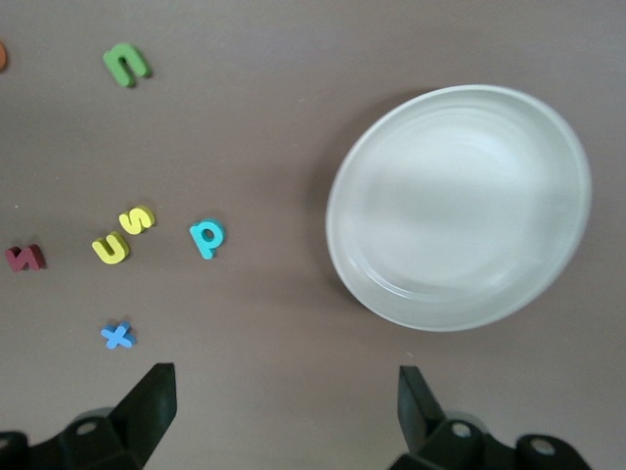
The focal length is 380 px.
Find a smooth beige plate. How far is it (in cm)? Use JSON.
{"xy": [459, 206], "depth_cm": 30.7}
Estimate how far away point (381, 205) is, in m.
0.31
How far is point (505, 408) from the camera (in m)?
0.40
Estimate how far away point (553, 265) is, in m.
0.31
